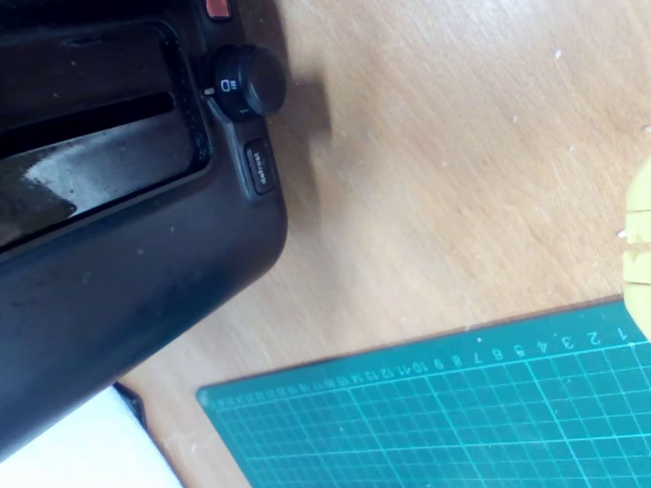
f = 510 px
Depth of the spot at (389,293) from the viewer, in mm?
353

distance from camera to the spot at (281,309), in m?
0.421

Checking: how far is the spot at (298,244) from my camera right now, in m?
0.382

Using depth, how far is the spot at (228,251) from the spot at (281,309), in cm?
15.0

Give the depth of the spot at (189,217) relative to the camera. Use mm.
257

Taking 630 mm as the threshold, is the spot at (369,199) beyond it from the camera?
No.

